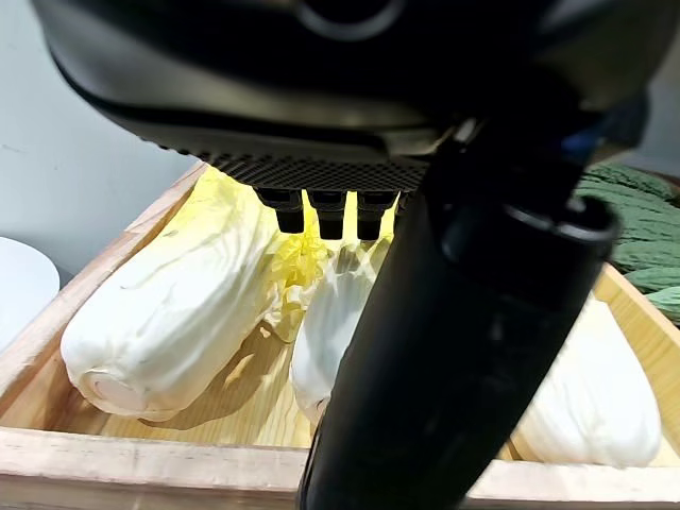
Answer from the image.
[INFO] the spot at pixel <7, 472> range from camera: 0.099 m
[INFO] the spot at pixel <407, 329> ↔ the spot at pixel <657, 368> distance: 0.268 m
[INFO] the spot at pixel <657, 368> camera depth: 0.221 m
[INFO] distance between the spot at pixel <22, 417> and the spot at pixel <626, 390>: 0.247 m
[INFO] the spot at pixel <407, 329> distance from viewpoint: 0.053 m
